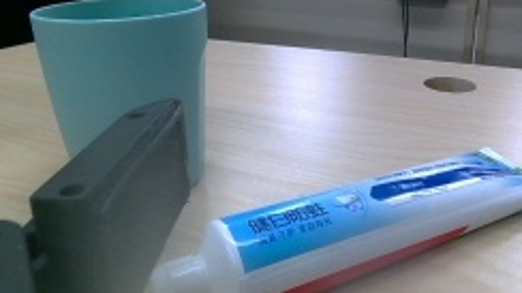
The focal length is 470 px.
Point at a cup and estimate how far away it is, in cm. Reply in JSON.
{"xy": [120, 45], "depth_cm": 20.9}
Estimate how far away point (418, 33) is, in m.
1.498
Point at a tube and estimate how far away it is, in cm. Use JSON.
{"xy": [285, 249], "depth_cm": 16.7}
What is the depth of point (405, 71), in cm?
48.4
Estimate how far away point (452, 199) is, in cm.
21.3
